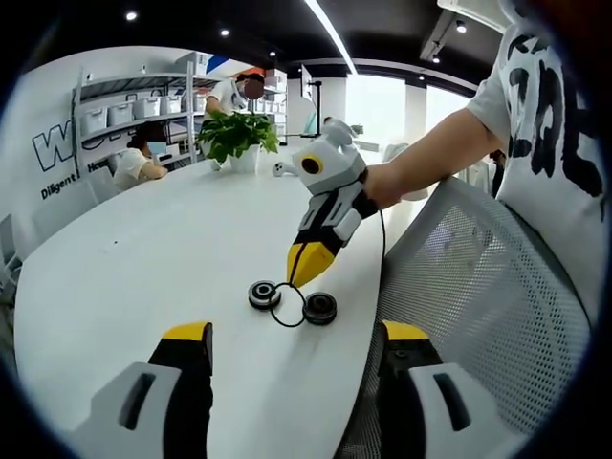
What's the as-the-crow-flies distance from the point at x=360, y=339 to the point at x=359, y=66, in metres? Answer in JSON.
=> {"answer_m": 5.657}
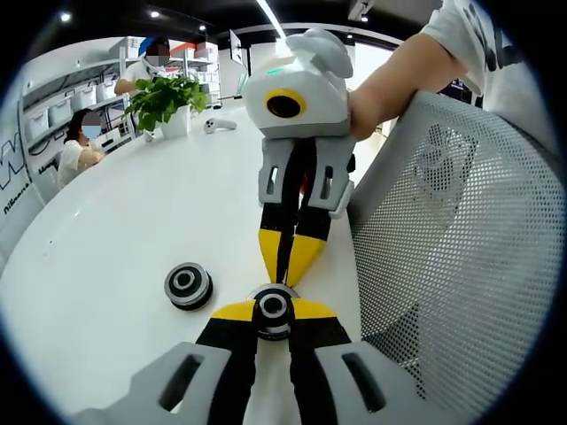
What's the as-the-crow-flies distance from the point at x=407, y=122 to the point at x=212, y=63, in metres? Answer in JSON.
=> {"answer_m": 4.811}
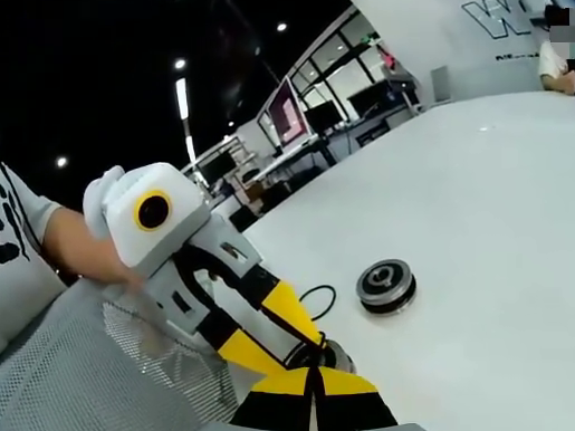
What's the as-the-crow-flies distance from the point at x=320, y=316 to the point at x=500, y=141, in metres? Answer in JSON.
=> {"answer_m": 0.363}
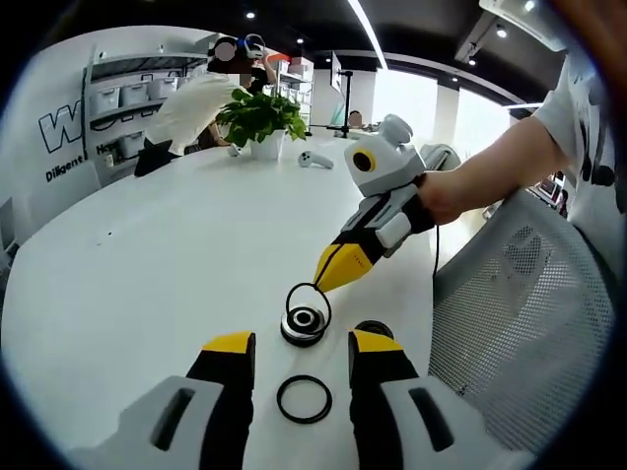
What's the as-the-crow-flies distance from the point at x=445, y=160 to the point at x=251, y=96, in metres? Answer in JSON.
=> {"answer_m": 0.815}
